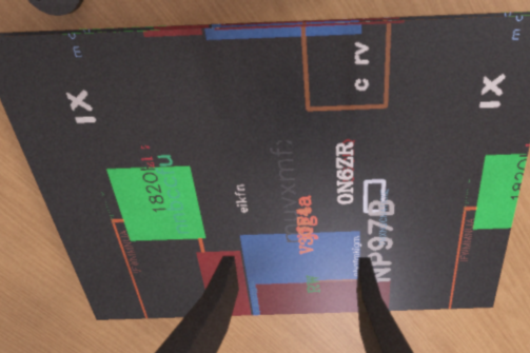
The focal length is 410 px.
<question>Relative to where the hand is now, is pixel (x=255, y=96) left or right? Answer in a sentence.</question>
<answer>Relative to my fingers, pixel (x=255, y=96) is on my left.</answer>
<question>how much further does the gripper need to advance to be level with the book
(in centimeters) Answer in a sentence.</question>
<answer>Measured along the approach axis, the fingertips are short of the book by 4.5 centimeters.</answer>
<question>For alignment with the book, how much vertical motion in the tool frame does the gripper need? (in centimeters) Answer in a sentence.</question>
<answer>Seen from the wrist camera, the book sits off the gripper axis vertically, at 2.6 centimeters up.</answer>
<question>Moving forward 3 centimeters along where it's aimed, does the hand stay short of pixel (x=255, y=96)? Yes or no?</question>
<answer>yes</answer>
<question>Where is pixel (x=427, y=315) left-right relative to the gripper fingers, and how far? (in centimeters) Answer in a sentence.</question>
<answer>Relative to the jaws, the side-to-side position of pixel (x=427, y=315) is 6.8 centimeters right.</answer>
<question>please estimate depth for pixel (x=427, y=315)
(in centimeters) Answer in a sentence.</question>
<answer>Pixel (x=427, y=315) lies at roughly 23.7 centimeters from the camera.</answer>
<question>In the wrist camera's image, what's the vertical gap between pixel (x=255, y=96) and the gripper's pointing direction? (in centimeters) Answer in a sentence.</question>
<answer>In the wrist view, the vertical jog that puts the tool tip in line with pixel (x=255, y=96) is 5.1 centimeters up.</answer>
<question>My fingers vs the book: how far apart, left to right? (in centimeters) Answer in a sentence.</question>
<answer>To be in line with the book, the fingertips should slide 0.9 centimeters left.</answer>
